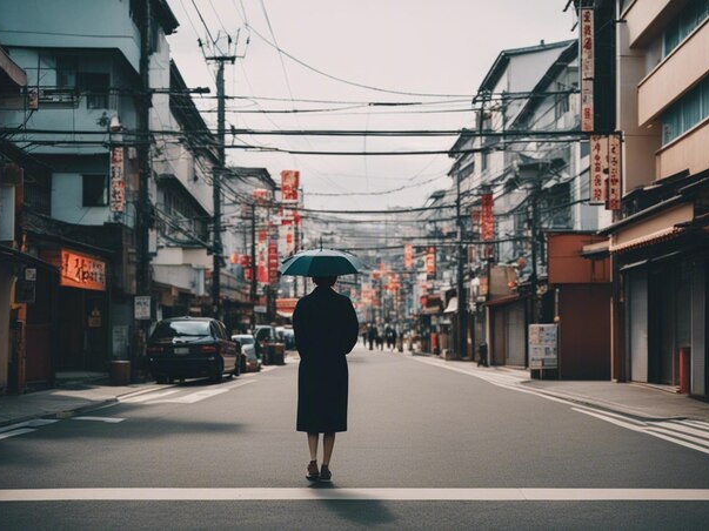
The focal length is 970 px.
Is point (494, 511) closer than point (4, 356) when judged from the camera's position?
Yes

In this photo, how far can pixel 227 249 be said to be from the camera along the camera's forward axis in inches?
3107

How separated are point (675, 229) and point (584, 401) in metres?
4.24

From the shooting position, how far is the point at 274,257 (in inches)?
2636

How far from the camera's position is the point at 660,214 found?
21.0 meters

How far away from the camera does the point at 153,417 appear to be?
15838 millimetres

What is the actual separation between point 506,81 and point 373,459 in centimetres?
5541

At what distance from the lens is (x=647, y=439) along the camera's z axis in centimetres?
1275

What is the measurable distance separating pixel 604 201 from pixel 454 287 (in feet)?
144

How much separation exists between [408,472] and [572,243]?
2326 cm

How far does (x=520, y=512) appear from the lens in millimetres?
7551

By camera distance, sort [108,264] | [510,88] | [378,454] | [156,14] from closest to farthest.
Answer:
1. [378,454]
2. [108,264]
3. [156,14]
4. [510,88]

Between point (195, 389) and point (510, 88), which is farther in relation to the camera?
point (510, 88)

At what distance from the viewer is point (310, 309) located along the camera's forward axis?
363 inches

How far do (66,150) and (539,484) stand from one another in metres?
31.1

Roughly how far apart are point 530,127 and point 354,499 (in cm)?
4896

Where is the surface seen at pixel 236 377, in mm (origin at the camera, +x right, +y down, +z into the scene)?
(-3983, 3804, 32918)

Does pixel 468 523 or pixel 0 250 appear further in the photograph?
pixel 0 250

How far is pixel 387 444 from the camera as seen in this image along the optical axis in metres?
12.0

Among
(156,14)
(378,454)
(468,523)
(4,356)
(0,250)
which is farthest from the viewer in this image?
(156,14)

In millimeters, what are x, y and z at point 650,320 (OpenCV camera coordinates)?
(7964, 1470, 26085)

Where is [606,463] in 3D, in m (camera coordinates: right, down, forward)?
(2.69, 2.12, 10.39)

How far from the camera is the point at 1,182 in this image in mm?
20632
